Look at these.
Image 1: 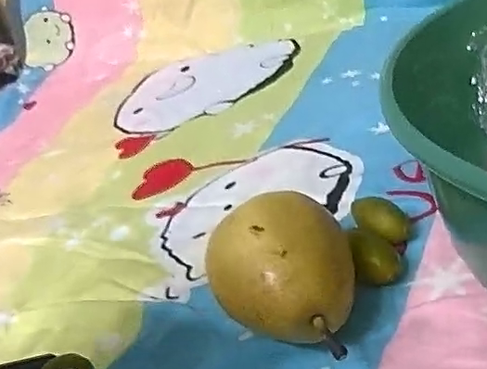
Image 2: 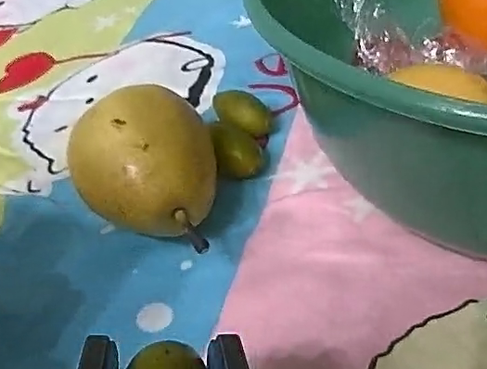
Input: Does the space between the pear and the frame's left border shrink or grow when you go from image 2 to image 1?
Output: grow
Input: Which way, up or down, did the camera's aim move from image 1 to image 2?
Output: down
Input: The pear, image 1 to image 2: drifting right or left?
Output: left
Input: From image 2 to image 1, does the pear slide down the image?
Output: yes
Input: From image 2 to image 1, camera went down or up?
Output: up
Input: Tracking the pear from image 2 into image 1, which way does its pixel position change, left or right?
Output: right
